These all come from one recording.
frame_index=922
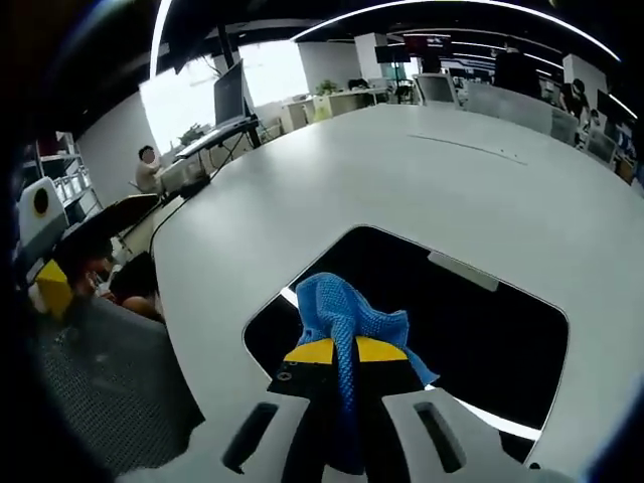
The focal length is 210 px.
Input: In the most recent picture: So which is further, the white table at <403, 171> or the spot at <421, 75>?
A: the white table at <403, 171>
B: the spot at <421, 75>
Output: B
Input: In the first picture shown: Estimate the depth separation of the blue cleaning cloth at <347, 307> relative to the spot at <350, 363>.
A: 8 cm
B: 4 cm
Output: B
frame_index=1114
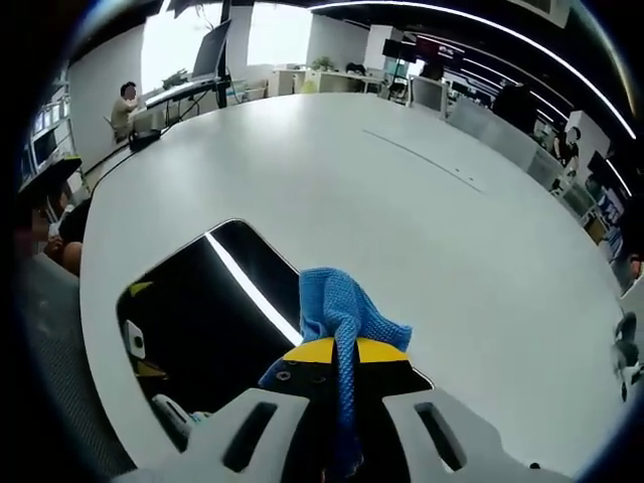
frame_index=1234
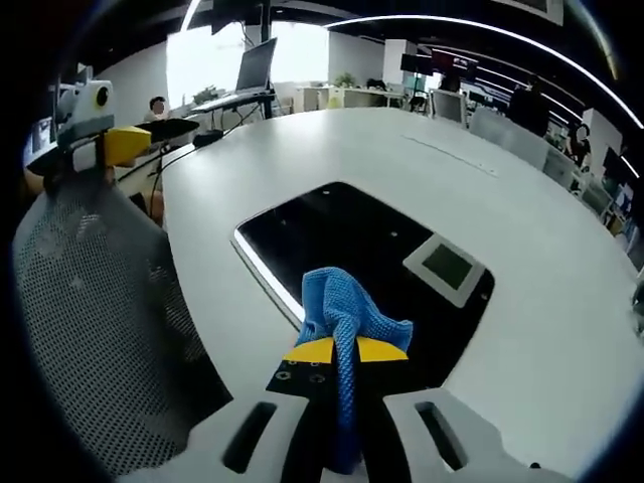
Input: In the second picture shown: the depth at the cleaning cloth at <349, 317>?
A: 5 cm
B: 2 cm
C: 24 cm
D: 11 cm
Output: D
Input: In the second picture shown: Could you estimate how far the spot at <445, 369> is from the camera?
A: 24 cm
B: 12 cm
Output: B
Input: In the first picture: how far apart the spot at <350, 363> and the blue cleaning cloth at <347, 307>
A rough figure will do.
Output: 4 cm.
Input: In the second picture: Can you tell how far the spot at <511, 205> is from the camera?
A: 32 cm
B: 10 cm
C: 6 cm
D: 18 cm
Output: A
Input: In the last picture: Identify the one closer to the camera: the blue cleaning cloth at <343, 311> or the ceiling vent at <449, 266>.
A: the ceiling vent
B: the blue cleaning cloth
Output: B
